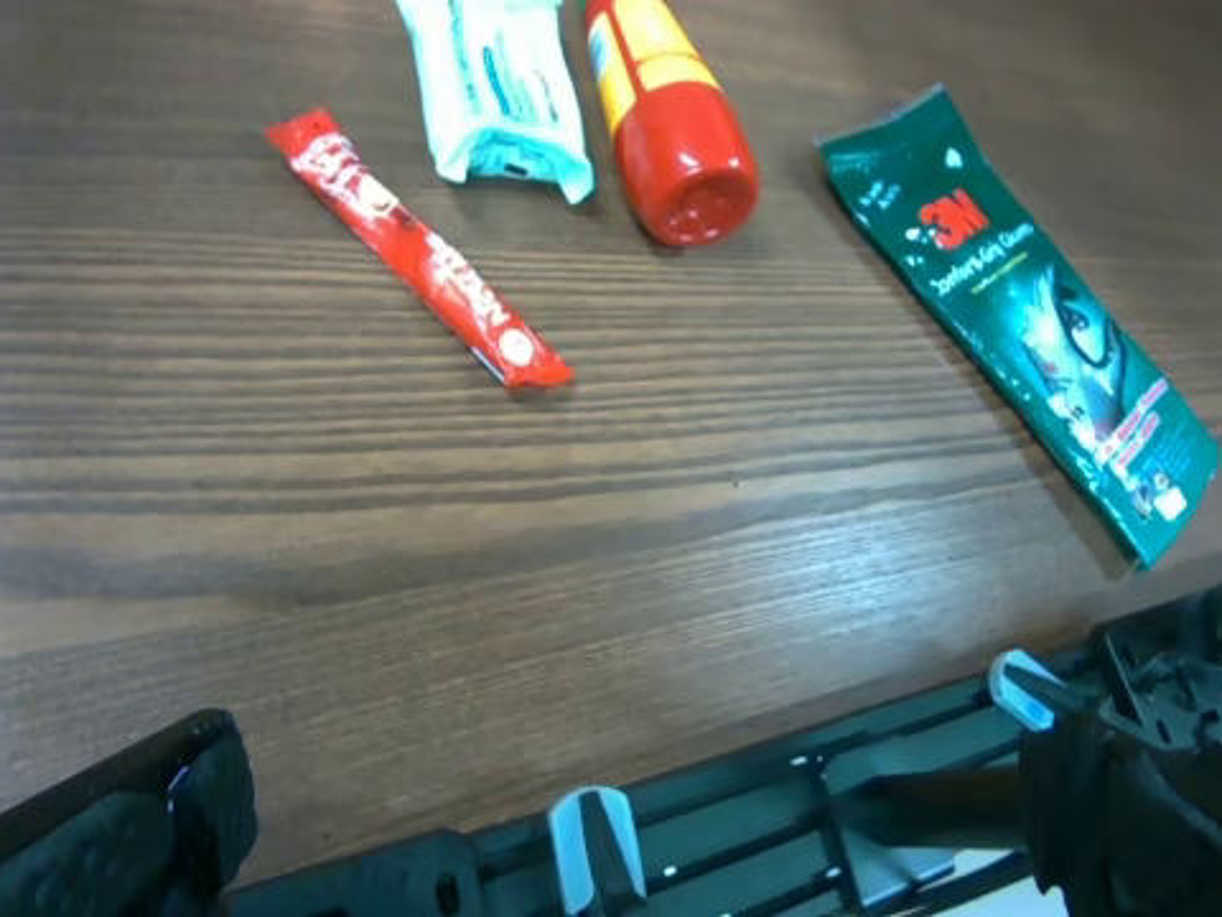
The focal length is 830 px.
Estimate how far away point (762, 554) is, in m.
0.357
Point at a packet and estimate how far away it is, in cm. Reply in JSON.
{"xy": [927, 199], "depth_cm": 47.6}
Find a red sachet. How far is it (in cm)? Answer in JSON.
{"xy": [423, 258], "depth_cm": 33.0}
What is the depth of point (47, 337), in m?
0.278
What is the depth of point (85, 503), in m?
0.264
